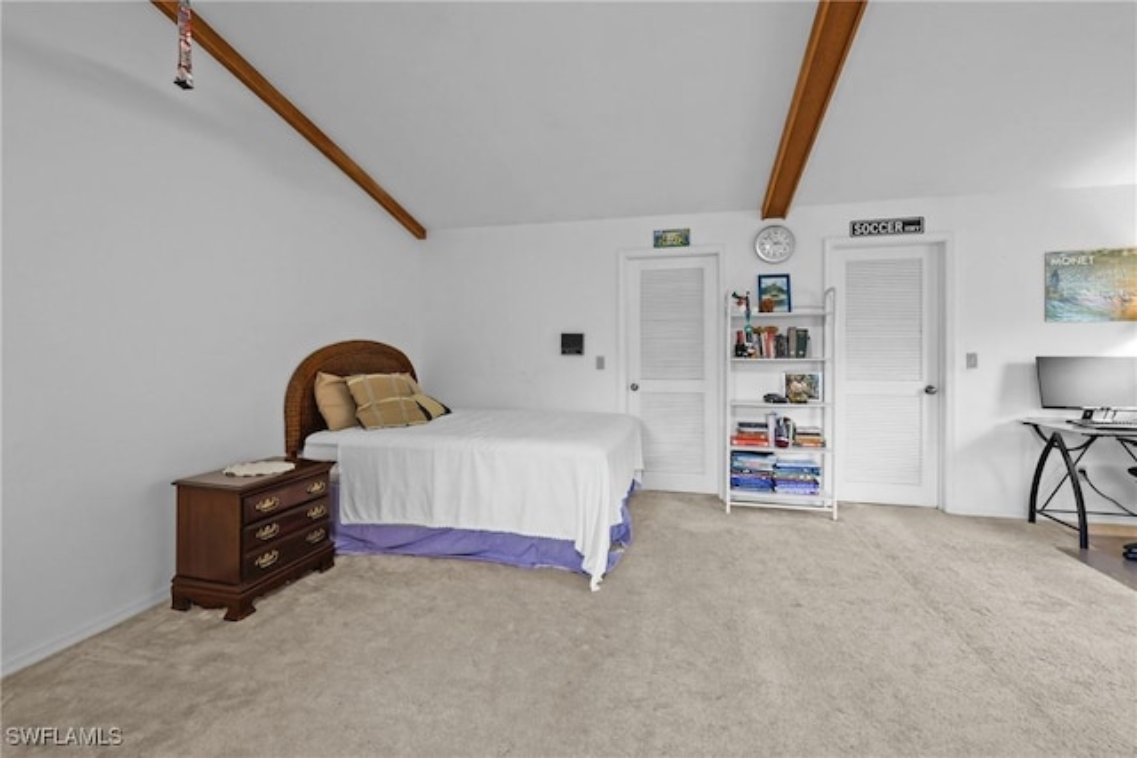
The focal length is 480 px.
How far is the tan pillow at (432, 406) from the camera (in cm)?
364.9
